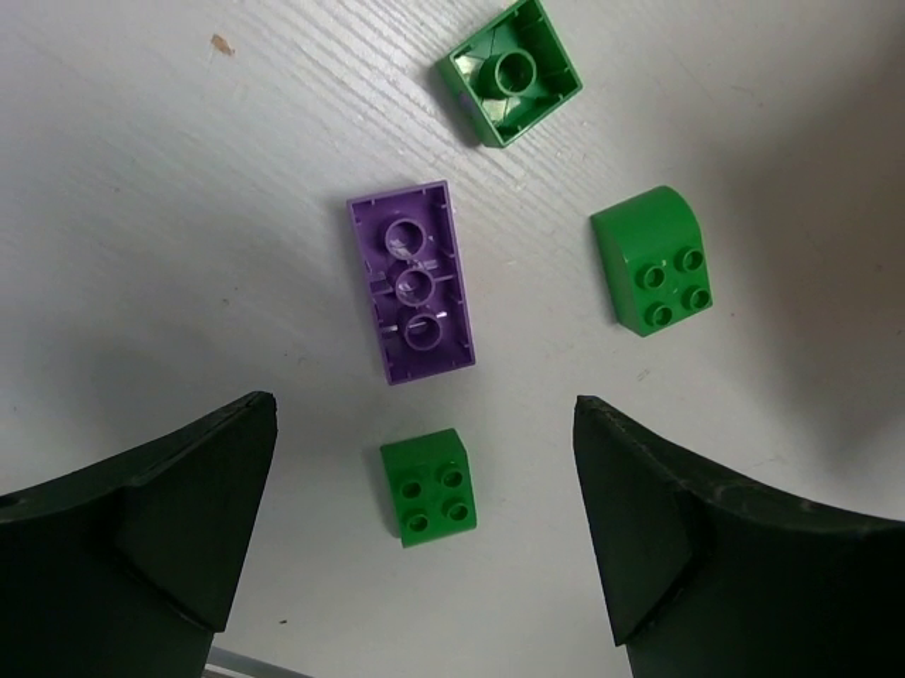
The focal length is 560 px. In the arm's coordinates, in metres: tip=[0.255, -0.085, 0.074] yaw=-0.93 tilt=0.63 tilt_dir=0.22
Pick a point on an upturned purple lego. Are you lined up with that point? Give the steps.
Upturned purple lego: pixel (415, 300)
Where the gripper would land if lowered straight down: (391, 355)
Offset right in the image: about 0.008 m
Offset up in the image: about 0.019 m
Image right, in the arm's axes = (cos(yaw), sin(yaw)) = (cos(-0.93), sin(-0.93)) = (0.598, -0.802)
Image up, in the arm's axes = (-sin(yaw), cos(yaw)) = (0.802, 0.598)
Move = offset right * image right + offset up * image up = 0.008 * (0.598, -0.802) + 0.019 * (0.802, 0.598) = (0.020, 0.005) m
New position = tip + move = (0.255, -0.085) + (0.020, 0.005) = (0.275, -0.080) m
Distance to move = sqrt(0.020^2 + 0.005^2) = 0.021 m
Lined up (within 0.02 m)? 0.021 >= 0.02, so no
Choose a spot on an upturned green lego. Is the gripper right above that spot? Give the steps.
Upturned green lego: pixel (512, 72)
Where the gripper would land if lowered straight down: (391, 355)
Offset right in the image: about 0.043 m
Offset up in the image: about 0.090 m
Image right, in the arm's axes = (cos(yaw), sin(yaw)) = (cos(-0.93), sin(-0.93)) = (0.598, -0.802)
Image up, in the arm's axes = (-sin(yaw), cos(yaw)) = (0.802, 0.598)
Move = offset right * image right + offset up * image up = 0.043 * (0.598, -0.802) + 0.090 * (0.802, 0.598) = (0.098, 0.019) m
New position = tip + move = (0.255, -0.085) + (0.098, 0.019) = (0.353, -0.066) m
Distance to move = sqrt(0.098^2 + 0.019^2) = 0.100 m
Lined up (within 0.02 m)? 0.100 >= 0.02, so no
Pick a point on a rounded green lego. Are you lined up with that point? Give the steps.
Rounded green lego: pixel (652, 262)
Where the gripper would land if lowered straight down: (391, 355)
Offset right in the image: about 0.097 m
Offset up in the image: about 0.028 m
Image right, in the arm's axes = (cos(yaw), sin(yaw)) = (cos(-0.93), sin(-0.93)) = (0.598, -0.802)
Image up, in the arm's axes = (-sin(yaw), cos(yaw)) = (0.802, 0.598)
Move = offset right * image right + offset up * image up = 0.097 * (0.598, -0.802) + 0.028 * (0.802, 0.598) = (0.080, -0.061) m
New position = tip + move = (0.255, -0.085) + (0.080, -0.061) = (0.335, -0.146) m
Distance to move = sqrt(0.080^2 + (-0.061)^2) = 0.101 m
Lined up (within 0.02 m)? 0.101 >= 0.02, so no
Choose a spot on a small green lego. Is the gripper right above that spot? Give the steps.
Small green lego: pixel (429, 488)
Where the gripper would land if lowered straight down: (391, 355)
Offset right in the image: about 0.014 m
Offset up in the image: about -0.057 m
Image right, in the arm's axes = (cos(yaw), sin(yaw)) = (cos(-0.93), sin(-0.93)) = (0.598, -0.802)
Image up, in the arm's axes = (-sin(yaw), cos(yaw)) = (0.802, 0.598)
Move = offset right * image right + offset up * image up = 0.014 * (0.598, -0.802) + (-0.057) * (0.802, 0.598) = (-0.037, -0.045) m
New position = tip + move = (0.255, -0.085) + (-0.037, -0.045) = (0.218, -0.130) m
Distance to move = sqrt((-0.037)^2 + (-0.045)^2) = 0.058 m
Lined up (within 0.02 m)? 0.058 >= 0.02, so no
